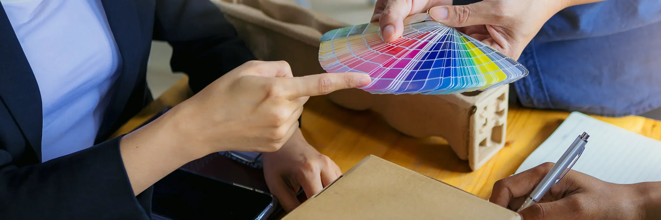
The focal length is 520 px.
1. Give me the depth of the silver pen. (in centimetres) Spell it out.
fifty-one centimetres
